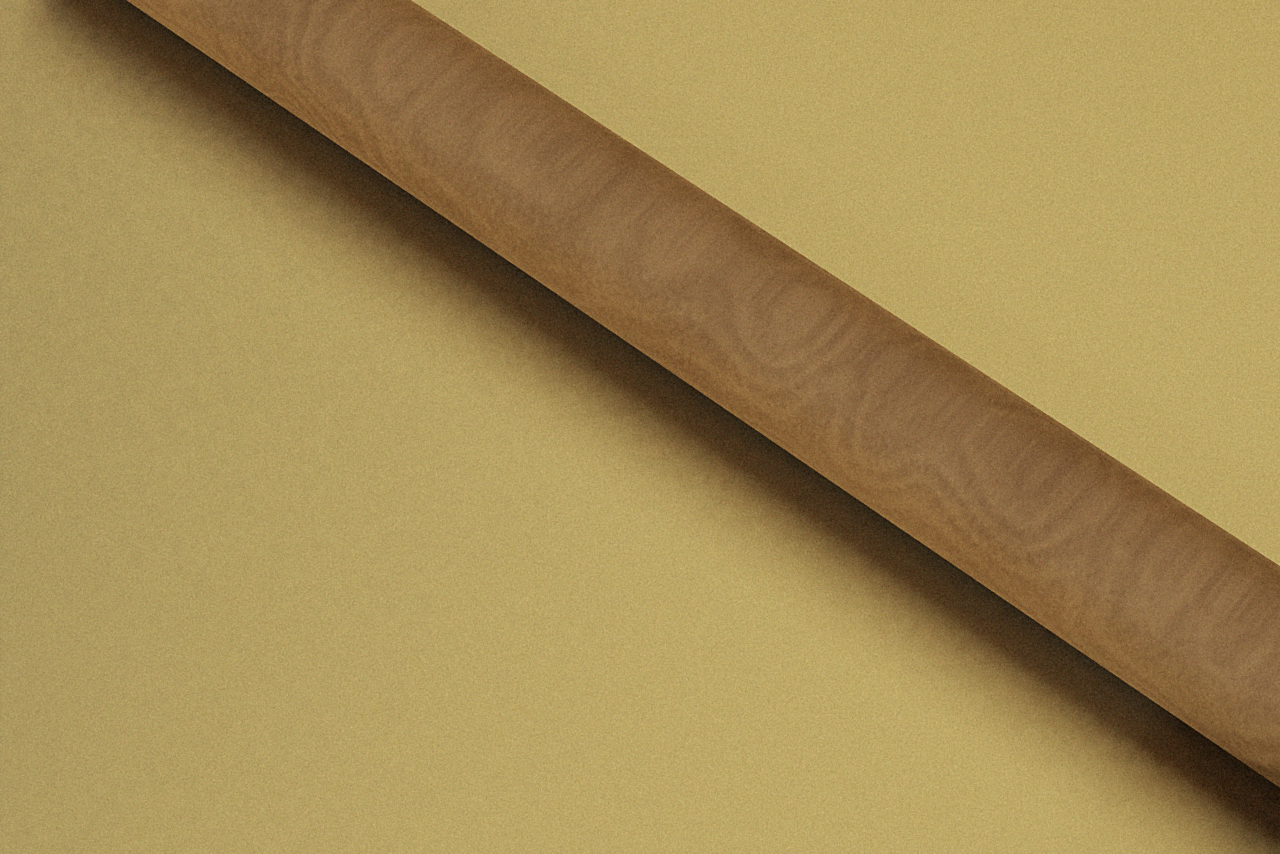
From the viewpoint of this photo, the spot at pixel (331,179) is 42.2 centimetres away.
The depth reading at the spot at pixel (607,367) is 40.4 centimetres.
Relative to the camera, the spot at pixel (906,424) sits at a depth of 37.0 centimetres.
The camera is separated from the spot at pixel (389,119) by 40.2 centimetres.
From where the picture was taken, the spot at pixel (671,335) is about 38.5 centimetres away.
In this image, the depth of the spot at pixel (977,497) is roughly 36.6 centimetres.
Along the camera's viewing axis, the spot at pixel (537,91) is 40.1 centimetres out.
